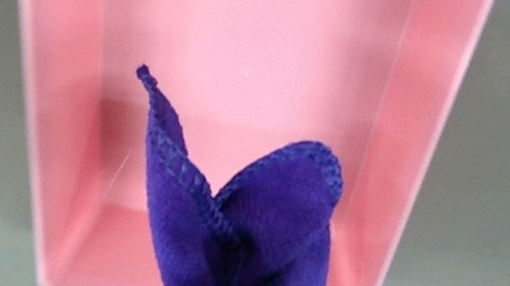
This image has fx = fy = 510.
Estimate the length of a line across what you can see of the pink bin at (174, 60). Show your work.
Real size ≈ 24.2 cm
Endpoints: (23, 39), (451, 100)
Apparent size = √((451 - 23)² + (100 - 39)²) = 432 px
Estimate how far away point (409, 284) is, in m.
0.490
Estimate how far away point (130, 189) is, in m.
0.445
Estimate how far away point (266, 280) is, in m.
0.151
